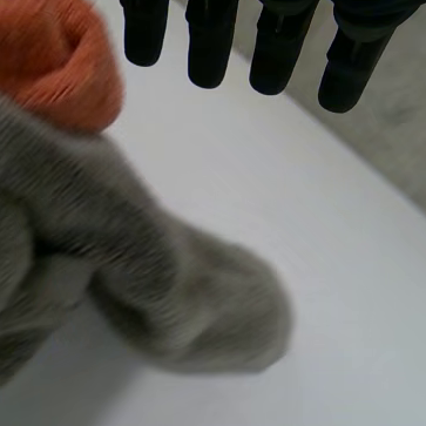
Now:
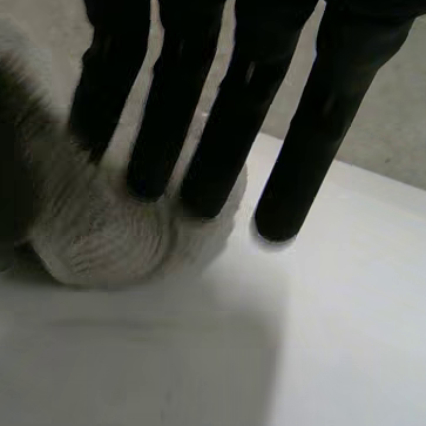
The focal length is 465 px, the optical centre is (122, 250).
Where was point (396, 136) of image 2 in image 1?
out of view
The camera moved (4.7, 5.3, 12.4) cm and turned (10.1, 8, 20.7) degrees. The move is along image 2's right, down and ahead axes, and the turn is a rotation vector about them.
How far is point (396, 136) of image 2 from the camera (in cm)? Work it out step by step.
Same point in image 1: out of view, so can't triangulate
Depth ≈ 54.8 cm
